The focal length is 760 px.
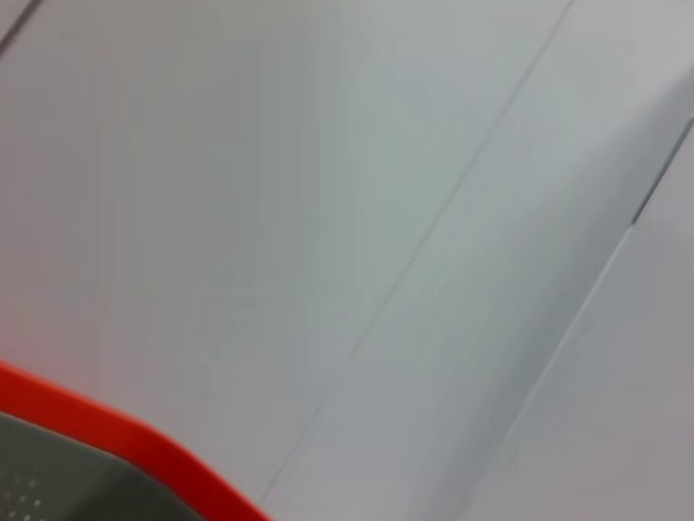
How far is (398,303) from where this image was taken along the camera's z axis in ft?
2.283

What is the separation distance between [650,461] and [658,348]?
13.7 cm

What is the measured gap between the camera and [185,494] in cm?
45.8

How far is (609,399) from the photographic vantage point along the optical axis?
95.7cm

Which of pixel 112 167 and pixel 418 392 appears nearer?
pixel 112 167

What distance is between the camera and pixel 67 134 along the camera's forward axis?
405 mm

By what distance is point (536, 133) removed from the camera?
0.763 m

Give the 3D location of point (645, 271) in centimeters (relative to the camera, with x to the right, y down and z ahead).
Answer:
(38.1, 1.5, 99.8)

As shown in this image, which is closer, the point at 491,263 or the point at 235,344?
the point at 235,344

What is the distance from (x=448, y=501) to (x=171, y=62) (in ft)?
2.244

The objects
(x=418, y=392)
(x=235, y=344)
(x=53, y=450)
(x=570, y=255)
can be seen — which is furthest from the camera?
(x=570, y=255)

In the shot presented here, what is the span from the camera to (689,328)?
3.121 feet

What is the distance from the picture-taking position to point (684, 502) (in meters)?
0.882

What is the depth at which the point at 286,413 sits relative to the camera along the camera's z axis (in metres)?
0.635

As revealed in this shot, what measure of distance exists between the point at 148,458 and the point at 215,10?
0.272 m

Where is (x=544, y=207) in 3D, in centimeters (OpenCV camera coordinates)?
(21.2, -5.7, 83.4)

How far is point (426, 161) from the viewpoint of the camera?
0.647 metres

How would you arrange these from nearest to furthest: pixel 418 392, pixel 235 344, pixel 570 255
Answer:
pixel 235 344 → pixel 418 392 → pixel 570 255

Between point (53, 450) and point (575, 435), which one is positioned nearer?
point (53, 450)

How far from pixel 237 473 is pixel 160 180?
0.894 ft

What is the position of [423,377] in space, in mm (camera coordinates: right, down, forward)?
(78, 119, 781)

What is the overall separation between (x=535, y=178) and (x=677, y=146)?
1.114 ft

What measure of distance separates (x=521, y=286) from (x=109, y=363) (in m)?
0.519
